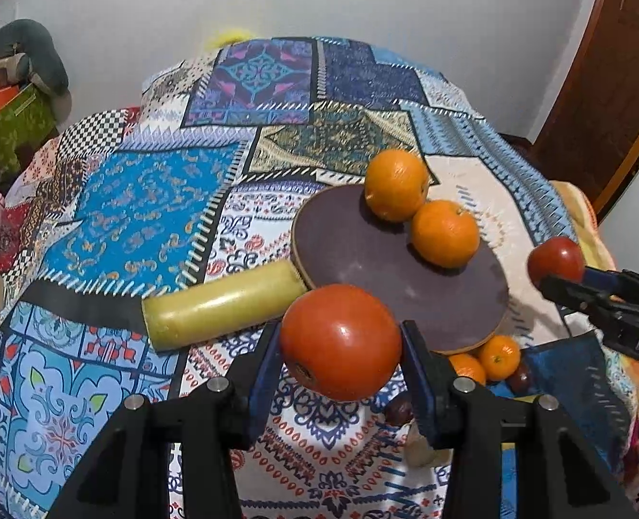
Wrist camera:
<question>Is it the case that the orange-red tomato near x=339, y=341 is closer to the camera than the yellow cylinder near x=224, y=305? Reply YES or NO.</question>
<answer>YES</answer>
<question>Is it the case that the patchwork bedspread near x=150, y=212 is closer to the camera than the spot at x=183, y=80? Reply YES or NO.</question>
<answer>YES</answer>
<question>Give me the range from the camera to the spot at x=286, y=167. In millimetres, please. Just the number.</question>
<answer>322</answer>
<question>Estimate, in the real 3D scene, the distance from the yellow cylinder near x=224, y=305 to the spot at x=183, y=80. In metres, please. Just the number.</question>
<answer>0.499</answer>
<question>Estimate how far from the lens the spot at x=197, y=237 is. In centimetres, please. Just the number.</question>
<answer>23.5</answer>
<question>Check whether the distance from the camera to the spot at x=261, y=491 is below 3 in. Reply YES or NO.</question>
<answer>NO</answer>
